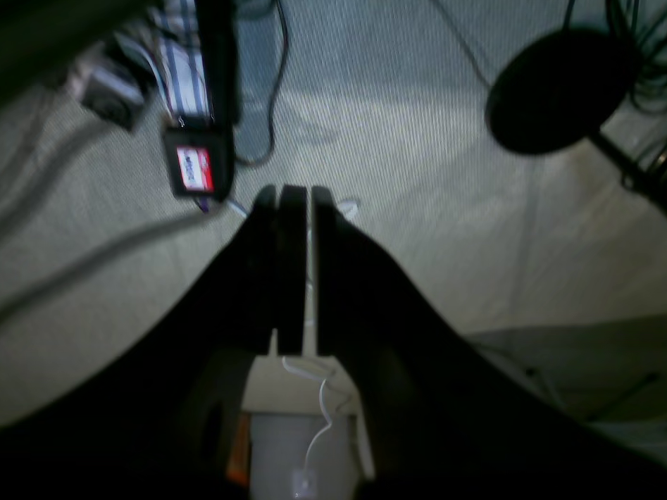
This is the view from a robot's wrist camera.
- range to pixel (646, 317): 39.9 inches
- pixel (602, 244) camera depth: 32.2 inches
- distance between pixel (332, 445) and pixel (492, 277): 36.3 inches
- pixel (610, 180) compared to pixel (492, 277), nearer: pixel (610, 180)
